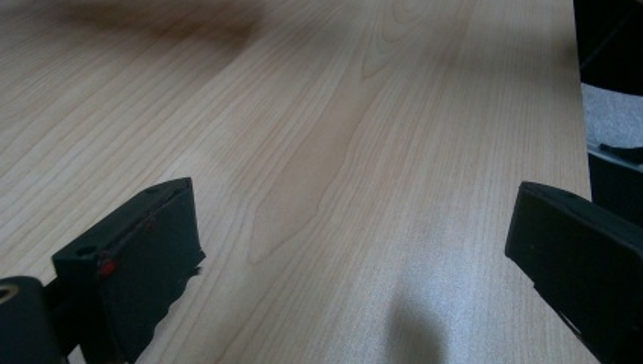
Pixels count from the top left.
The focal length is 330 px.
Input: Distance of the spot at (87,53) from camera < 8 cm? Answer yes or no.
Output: No.
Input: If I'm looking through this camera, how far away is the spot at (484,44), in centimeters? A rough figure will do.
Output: 23 cm.
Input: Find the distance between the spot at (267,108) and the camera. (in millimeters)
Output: 172 mm.
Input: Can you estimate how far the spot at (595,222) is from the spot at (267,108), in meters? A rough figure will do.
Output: 0.14 m.
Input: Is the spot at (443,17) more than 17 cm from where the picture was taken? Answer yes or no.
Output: Yes.
